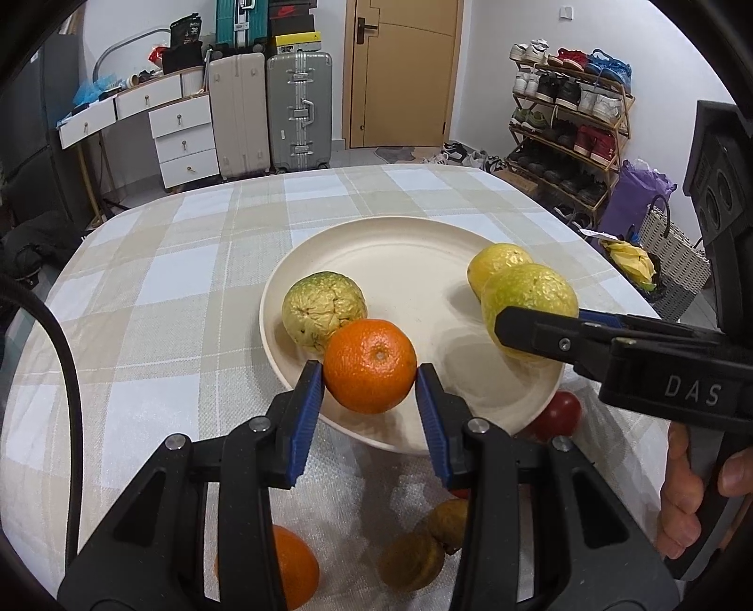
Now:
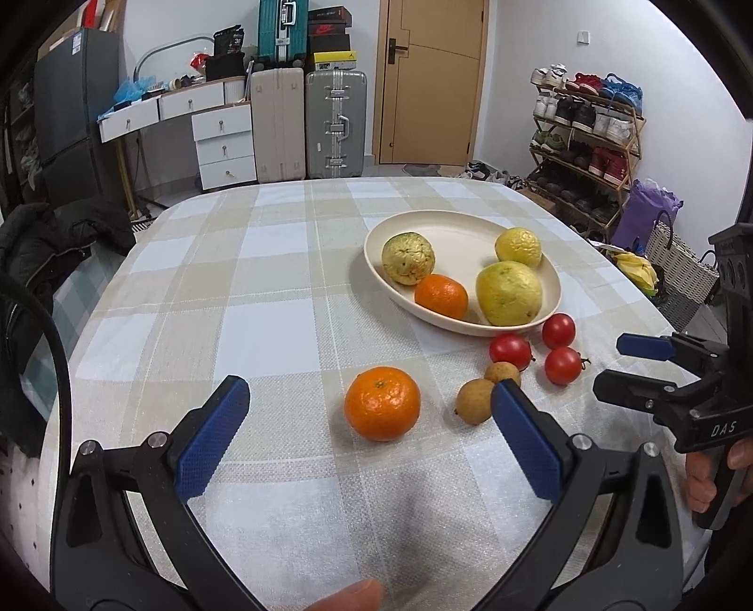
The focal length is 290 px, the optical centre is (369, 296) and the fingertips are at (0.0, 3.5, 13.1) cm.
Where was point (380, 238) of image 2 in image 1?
[294, 272]
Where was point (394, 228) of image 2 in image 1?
[322, 250]
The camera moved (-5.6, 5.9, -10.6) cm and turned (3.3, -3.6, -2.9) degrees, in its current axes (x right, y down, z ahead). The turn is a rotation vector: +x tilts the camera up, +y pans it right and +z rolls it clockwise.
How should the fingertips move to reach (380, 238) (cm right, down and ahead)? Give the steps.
Match in image 1: (294, 272)
Lens distortion: small
Without the rotation = (294, 272) rotated by (-3.3, 3.6, 2.9) degrees = (314, 286)
Parallax in x = 314 - 380 = -66 px
Pixels from centre = 314 - 369 = -55 px
Depth = (focal length * move right - pixels from centre * move ahead) / parallax = (290 * (-5.6) - (-55) * (-10.6)) / (-66) = (-1624 - 583) / (-66) = -2207 / (-66) = 33.4 cm
Right of the camera = (x - centre x) * depth / focal length = (380 - 369) * 33.4 / 290 = 1.3 cm
Down from the camera = (y - centre y) * depth / focal length = (238 - 296) * 33.4 / 290 = -6.7 cm
Offset = (right, down, depth) - fingertips = (1.3, -6.7, 33.4) - (0.0, 3.5, 13.1) = (1.3, -10.2, 20.3) cm
Is that point where the fingertips would close? no
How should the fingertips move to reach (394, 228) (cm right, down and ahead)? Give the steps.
Match in image 1: (322, 250)
Lens distortion: small
Without the rotation = (322, 250) rotated by (-3.3, 3.6, 2.9) degrees = (343, 265)
Parallax in x = 343 - 394 = -51 px
Pixels from centre = 343 - 369 = -26 px
Depth = (focal length * move right - pixels from centre * move ahead) / parallax = (290 * (-5.6) - (-26) * (-10.6)) / (-51) = (-1624 - 275.6) / (-51) = -1899.6 / (-51) = 37.2 cm
Right of the camera ≈ 3.2 cm
Down from the camera ≈ -8.9 cm
Offset = (right, down, depth) - fingertips = (3.2, -8.9, 37.2) - (0.0, 3.5, 13.1) = (3.2, -12.4, 24.1) cm
Is that point where the fingertips would close? no
